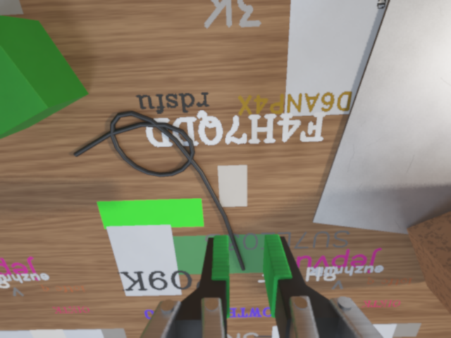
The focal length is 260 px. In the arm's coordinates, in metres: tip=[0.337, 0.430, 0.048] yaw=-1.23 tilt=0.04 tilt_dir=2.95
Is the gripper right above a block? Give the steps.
Block: at (32, 76)
Going straight down, the gripper lands at: (240, 186)
Offset right in the image: about -0.104 m
Offset up in the image: about 0.081 m
Image right, in the arm's axes = (cos(yaw), sin(yaw)) = (cos(-1.23), sin(-1.23)) = (0.334, -0.942)
Image up, in the arm's axes = (-sin(yaw), cos(yaw)) = (0.942, 0.334)
Move = offset right * image right + offset up * image up = -0.104 * (0.334, -0.942) + 0.081 * (0.942, 0.334) = (0.042, 0.125) m
Target = tip + move = (0.337, 0.430) + (0.042, 0.125) = (0.379, 0.555) m
Distance to move = sqrt(0.042^2 + 0.125^2) = 0.132 m
Lined up (within 0.02 m)? 0.132 >= 0.02, so no
